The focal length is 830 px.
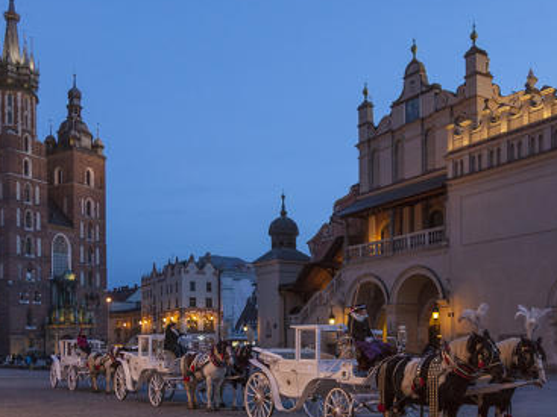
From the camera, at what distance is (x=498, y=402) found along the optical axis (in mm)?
12022

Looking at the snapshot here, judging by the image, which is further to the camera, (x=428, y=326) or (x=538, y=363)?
(x=428, y=326)

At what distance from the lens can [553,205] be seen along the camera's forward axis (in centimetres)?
3025

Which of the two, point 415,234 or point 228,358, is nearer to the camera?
point 228,358

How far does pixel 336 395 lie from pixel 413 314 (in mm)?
24969

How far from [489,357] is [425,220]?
2726cm

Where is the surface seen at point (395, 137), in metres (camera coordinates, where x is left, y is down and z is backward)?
(-5.73, -3.49, -40.48)

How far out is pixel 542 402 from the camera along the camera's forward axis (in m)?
19.3

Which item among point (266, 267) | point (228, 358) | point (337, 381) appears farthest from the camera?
point (266, 267)

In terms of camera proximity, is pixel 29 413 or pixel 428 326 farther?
pixel 428 326

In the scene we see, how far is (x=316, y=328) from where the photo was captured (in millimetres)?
14783

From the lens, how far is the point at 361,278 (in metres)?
40.1

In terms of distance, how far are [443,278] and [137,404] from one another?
17.2 metres

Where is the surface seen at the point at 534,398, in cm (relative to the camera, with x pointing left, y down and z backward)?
(-643, 475, -2065)

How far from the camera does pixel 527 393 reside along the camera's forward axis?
22.4 meters

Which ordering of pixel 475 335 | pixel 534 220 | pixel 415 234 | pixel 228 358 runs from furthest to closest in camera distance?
pixel 415 234 → pixel 534 220 → pixel 228 358 → pixel 475 335

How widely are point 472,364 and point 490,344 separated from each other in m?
0.38

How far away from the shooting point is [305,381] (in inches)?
584

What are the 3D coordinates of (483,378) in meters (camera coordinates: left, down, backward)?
(-2.90, 2.40, -11.66)

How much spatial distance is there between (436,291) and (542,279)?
27.4 ft

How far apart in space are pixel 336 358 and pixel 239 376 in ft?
15.7

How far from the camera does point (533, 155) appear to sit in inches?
1220

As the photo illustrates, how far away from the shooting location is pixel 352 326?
572 inches
